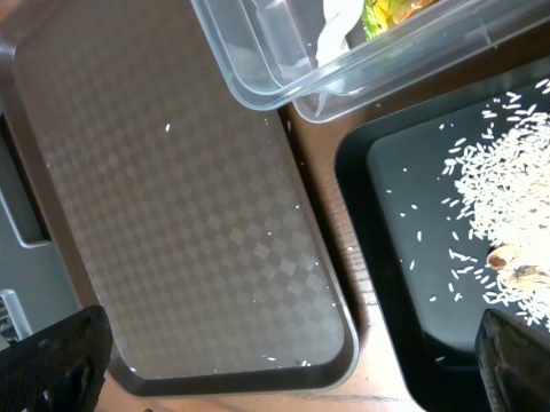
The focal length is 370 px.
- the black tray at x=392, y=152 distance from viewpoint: 9.4 in
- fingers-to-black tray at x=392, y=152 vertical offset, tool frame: 0.1 in up
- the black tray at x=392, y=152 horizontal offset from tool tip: 2.6 in to the right
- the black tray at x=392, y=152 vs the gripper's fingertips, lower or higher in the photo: higher
